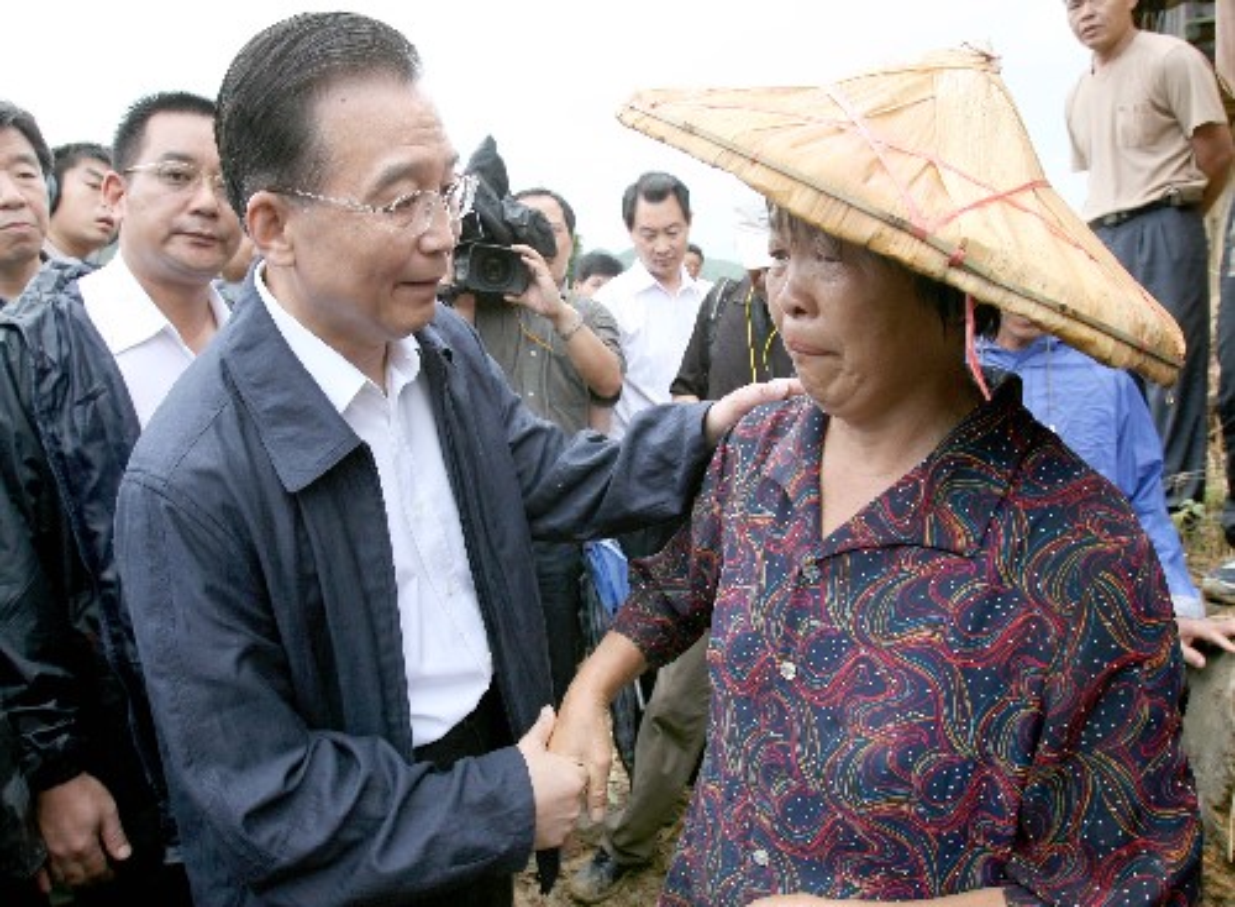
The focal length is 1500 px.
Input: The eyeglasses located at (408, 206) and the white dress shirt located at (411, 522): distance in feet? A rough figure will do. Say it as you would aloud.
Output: One foot.
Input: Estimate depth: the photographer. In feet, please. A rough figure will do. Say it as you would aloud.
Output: Eight feet.
